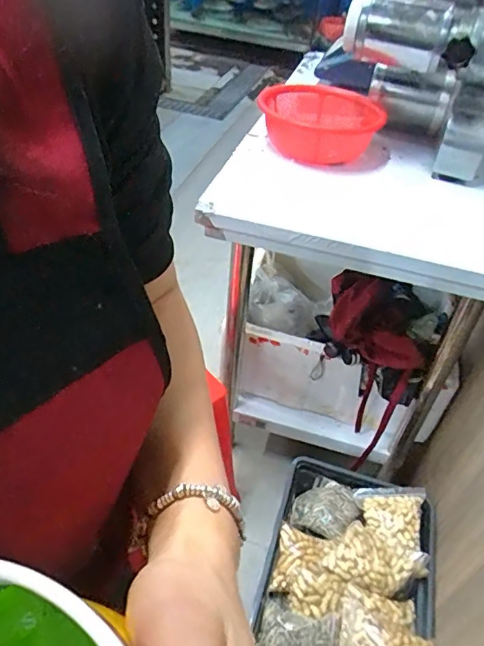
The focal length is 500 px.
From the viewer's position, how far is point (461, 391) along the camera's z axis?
106.2 cm

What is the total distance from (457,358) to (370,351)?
0.178m

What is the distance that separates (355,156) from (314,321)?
42.9 cm

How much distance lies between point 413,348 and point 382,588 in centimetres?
45.7

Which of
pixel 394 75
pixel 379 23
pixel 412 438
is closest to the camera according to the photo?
pixel 379 23

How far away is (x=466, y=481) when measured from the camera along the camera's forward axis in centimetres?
101.3

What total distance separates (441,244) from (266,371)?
0.507 m

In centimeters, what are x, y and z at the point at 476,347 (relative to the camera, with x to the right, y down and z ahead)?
(47.0, 4.9, 100.7)

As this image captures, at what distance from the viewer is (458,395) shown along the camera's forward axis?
1.071 meters

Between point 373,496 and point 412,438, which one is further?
point 412,438

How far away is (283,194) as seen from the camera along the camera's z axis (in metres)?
1.389

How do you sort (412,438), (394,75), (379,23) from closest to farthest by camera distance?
(379,23) < (394,75) < (412,438)

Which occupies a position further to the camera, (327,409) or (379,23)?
(327,409)

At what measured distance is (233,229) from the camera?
0.903 metres

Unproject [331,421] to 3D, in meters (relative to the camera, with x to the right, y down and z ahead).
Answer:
(0.222, 0.245, 1.245)

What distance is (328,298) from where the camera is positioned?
4.322ft

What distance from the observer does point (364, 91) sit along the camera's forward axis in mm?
1135

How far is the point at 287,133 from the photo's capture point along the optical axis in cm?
106.1

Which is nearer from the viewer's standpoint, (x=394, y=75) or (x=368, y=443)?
(x=394, y=75)

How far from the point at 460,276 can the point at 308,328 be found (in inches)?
21.39

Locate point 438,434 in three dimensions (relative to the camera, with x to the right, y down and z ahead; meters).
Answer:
(0.443, 0.250, 1.131)

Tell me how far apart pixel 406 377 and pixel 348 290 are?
0.727 feet

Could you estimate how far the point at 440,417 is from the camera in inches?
44.42
